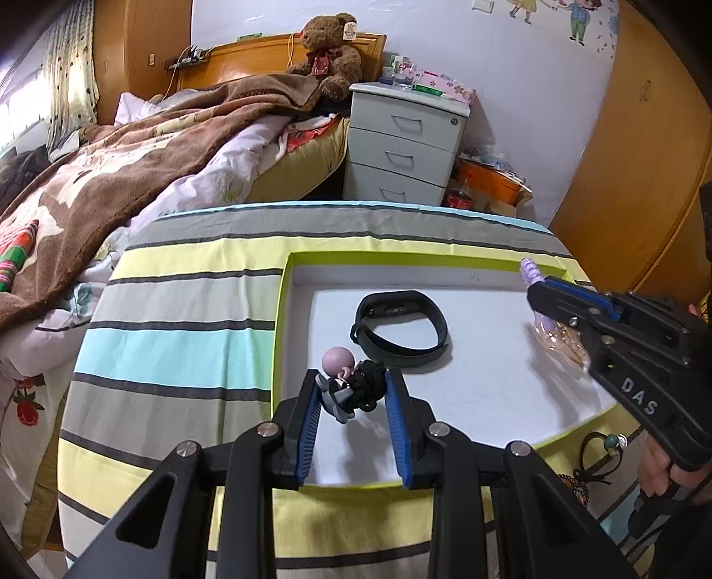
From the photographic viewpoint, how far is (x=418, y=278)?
0.709 ft

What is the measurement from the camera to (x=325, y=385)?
11.0 cm

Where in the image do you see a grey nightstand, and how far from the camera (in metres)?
[405,147], 0.810 metres

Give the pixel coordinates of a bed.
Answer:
[132,156]

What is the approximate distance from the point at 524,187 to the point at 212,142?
3.831 feet

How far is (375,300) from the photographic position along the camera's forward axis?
184 mm

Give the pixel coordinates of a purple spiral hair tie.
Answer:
[528,269]

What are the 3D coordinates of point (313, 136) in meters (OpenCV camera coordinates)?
(-0.125, -0.552, 0.761)

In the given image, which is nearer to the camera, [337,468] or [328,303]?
[337,468]

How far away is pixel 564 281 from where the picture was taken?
135mm

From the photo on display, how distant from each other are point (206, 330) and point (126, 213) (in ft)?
1.22

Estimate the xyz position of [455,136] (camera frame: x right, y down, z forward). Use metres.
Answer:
(0.334, -0.549, 0.715)

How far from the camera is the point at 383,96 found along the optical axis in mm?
691

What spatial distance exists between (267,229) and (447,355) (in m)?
0.20

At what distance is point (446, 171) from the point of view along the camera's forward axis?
0.82 m

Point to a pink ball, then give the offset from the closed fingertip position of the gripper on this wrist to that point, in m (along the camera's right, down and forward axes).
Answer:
(337,361), offset (-0.006, -0.010, -0.010)

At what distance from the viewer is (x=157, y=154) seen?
538 millimetres

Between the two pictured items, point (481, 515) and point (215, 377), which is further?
point (215, 377)

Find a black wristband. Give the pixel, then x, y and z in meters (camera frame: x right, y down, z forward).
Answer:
[401, 327], at (0.035, 0.015, 0.194)

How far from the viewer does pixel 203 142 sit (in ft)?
1.83

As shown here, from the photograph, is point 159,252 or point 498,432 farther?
point 159,252

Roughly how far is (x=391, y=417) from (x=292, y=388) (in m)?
0.08
